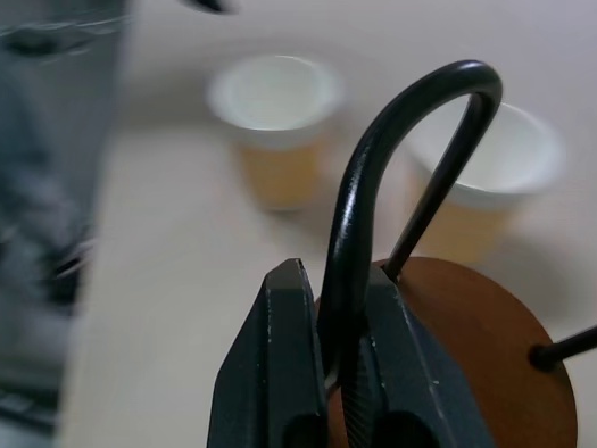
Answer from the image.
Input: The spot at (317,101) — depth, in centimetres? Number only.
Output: 27.1
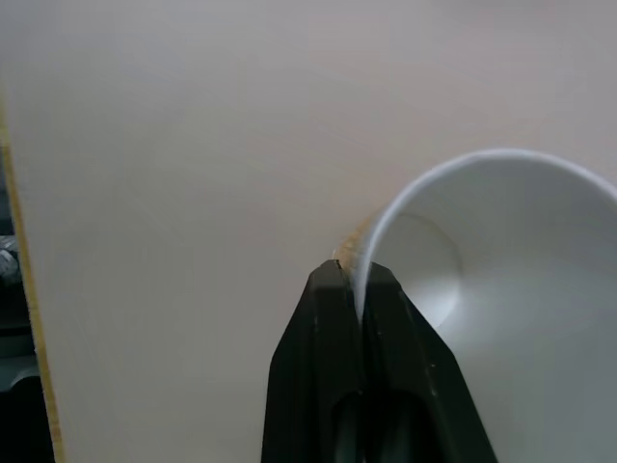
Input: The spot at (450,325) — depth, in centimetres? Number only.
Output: 14.2
